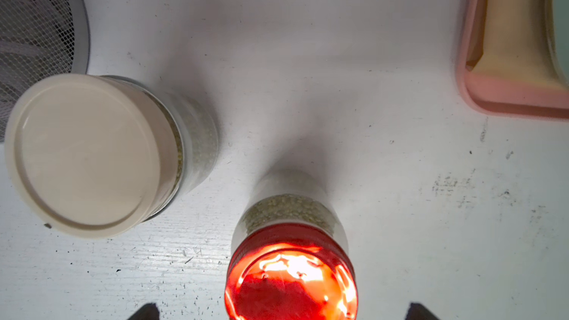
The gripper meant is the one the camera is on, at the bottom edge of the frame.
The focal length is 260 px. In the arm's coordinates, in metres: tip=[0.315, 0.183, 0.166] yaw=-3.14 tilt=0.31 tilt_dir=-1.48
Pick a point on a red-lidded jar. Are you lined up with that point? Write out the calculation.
Red-lidded jar: at (292, 293)
Spot straight below the gripper: (283, 286)
Offset right in the image ~ 0.004 m
Offset up in the image ~ -0.003 m
Image right, in the arm's axes = (cos(yaw), sin(yaw)) = (cos(-3.14), sin(-3.14)) = (-1.000, -0.002)
Image up, in the arm's axes = (-sin(yaw), cos(yaw)) = (0.002, -1.000)
Move = offset right * image right + offset up * image up = 0.004 * (-1.000, -0.002) + (-0.003) * (0.002, -1.000) = (-0.004, 0.003) m
Target = tip + move = (0.315, 0.183) + (-0.004, 0.003) = (0.311, 0.186) m
Distance to move = sqrt((-0.004)**2 + 0.003**2) = 0.005 m
Lined up (within 0.02 m)? 0.005 < 0.02, so yes
